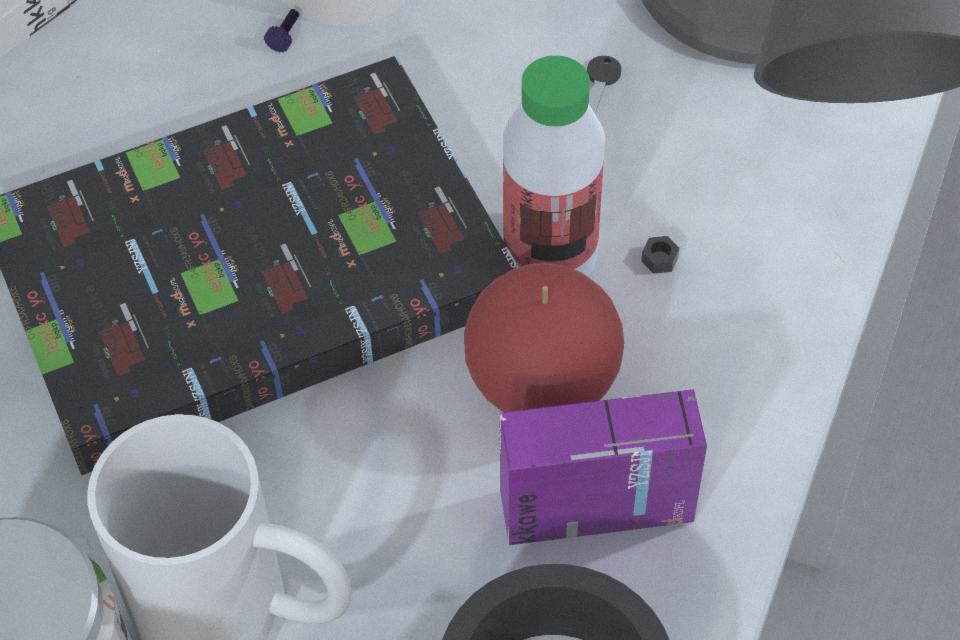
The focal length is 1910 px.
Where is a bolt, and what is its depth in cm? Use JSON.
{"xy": [281, 33], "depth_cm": 100.9}
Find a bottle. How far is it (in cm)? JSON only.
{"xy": [553, 168], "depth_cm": 85.5}
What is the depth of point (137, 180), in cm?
94.4
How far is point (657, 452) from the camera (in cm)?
80.2
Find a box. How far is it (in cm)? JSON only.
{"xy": [601, 466], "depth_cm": 80.5}
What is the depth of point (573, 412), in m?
0.81
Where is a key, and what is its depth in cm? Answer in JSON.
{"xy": [602, 77], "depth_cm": 100.3}
